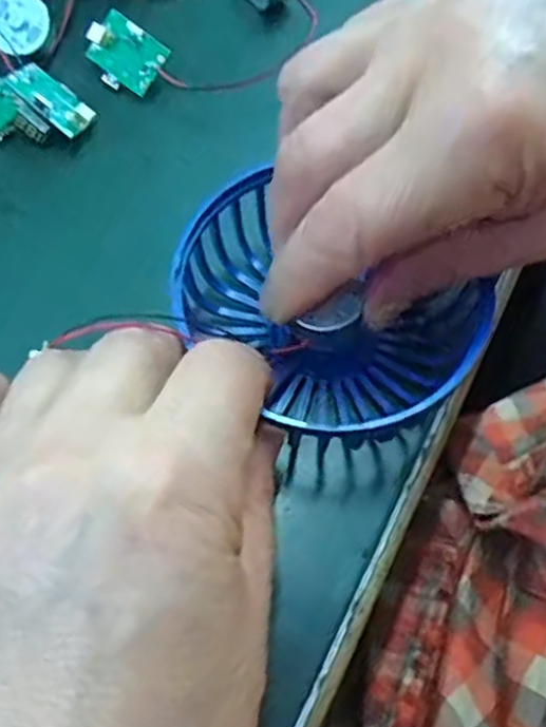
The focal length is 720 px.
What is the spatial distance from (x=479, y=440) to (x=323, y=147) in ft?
0.718

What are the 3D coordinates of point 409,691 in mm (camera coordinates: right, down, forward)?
(56, 136, 299)

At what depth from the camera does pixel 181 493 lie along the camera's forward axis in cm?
13.8

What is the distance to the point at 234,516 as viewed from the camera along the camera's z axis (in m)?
0.144

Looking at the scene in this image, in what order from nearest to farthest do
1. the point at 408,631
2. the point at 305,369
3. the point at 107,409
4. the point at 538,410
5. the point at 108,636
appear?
1. the point at 108,636
2. the point at 107,409
3. the point at 305,369
4. the point at 408,631
5. the point at 538,410

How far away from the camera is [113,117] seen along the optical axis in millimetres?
269

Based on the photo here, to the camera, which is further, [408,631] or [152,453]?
[408,631]

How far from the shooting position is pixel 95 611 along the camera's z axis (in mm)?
130

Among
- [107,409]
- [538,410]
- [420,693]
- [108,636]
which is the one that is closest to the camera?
[108,636]

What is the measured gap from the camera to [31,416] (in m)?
0.157

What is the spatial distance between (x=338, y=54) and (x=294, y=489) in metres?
0.125

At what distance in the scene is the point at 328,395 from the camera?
223mm

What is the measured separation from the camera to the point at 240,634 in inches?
5.65

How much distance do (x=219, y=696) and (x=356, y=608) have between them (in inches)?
3.09

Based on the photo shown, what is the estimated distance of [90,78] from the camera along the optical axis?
0.276 metres

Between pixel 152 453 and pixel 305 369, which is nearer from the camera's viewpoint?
pixel 152 453

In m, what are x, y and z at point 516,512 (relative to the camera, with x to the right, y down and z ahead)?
(0.094, 0.058, 0.280)

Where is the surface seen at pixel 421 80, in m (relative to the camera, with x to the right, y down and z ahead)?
(0.033, -0.063, 0.161)

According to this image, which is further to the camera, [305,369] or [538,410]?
[538,410]

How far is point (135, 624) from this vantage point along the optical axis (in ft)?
0.424

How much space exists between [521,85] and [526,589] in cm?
18.2

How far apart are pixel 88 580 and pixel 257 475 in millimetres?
63
